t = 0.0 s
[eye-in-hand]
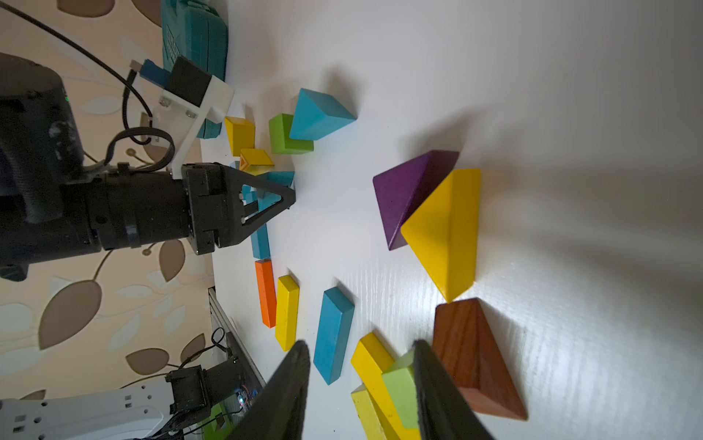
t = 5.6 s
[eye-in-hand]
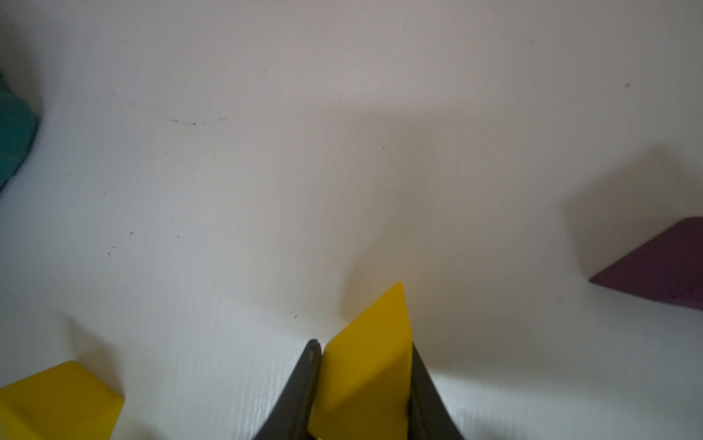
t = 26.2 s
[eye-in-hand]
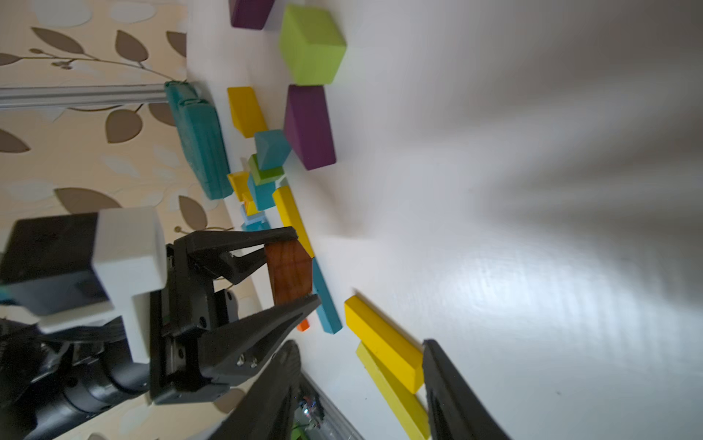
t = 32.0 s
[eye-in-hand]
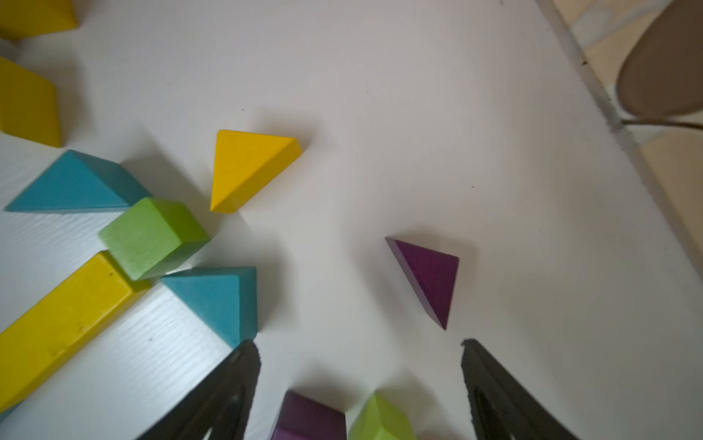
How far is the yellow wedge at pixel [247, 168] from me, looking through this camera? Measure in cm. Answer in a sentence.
The camera's distance to the yellow wedge at pixel [247, 168] comes out to 13.9 centimeters.
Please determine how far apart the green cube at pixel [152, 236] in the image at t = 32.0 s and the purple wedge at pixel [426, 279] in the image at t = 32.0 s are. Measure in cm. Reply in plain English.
Straight-line distance, the green cube at pixel [152, 236] in the image at t = 32.0 s to the purple wedge at pixel [426, 279] in the image at t = 32.0 s: 15.2 centimeters.
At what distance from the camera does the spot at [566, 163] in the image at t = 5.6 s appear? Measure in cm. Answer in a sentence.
Measured from the camera, the spot at [566, 163] in the image at t = 5.6 s is 10.1 centimeters away.
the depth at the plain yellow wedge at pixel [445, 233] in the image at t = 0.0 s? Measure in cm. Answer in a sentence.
Along the camera's viewing axis, the plain yellow wedge at pixel [445, 233] in the image at t = 0.0 s is 11.2 centimeters out.
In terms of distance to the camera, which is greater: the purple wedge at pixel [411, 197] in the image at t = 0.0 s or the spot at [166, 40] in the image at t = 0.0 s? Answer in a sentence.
Of the purple wedge at pixel [411, 197] in the image at t = 0.0 s and the spot at [166, 40] in the image at t = 0.0 s, the more distant from the viewpoint is the spot at [166, 40] in the image at t = 0.0 s.
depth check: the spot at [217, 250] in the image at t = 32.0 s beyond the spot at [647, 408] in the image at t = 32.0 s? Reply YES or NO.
NO
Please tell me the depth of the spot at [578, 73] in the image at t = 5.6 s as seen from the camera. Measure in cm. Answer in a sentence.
The distance between the lens and the spot at [578, 73] in the image at t = 5.6 s is 10.3 centimeters.
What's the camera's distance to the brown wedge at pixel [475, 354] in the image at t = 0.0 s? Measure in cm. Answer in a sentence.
The depth of the brown wedge at pixel [475, 354] in the image at t = 0.0 s is 11.7 centimeters.
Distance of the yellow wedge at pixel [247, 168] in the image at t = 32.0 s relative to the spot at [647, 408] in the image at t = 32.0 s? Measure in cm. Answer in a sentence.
The 3D distance between the spot at [647, 408] in the image at t = 32.0 s and the yellow wedge at pixel [247, 168] in the image at t = 32.0 s comes to 33.7 centimeters.
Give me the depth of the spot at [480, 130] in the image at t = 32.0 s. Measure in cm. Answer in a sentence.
The distance between the lens and the spot at [480, 130] in the image at t = 32.0 s is 18.5 centimeters.
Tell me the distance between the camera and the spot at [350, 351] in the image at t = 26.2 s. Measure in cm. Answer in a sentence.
Measured from the camera, the spot at [350, 351] in the image at t = 26.2 s is 28.6 centimeters away.
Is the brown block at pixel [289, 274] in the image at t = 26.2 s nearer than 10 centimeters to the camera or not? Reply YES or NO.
NO
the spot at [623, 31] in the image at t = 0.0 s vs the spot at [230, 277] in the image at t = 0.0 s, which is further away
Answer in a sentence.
Of the spot at [623, 31] in the image at t = 0.0 s and the spot at [230, 277] in the image at t = 0.0 s, the more remote from the camera is the spot at [230, 277] in the image at t = 0.0 s.
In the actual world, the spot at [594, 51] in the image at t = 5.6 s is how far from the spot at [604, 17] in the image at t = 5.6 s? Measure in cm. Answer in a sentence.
The Euclidean distance from the spot at [594, 51] in the image at t = 5.6 s to the spot at [604, 17] in the image at t = 5.6 s measures 1.5 centimeters.
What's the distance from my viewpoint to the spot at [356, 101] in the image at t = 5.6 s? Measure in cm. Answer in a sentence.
Along the camera's viewing axis, the spot at [356, 101] in the image at t = 5.6 s is 11.7 centimeters out.
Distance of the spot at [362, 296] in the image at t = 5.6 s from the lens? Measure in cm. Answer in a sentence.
The spot at [362, 296] in the image at t = 5.6 s appears at a camera distance of 11.2 centimeters.
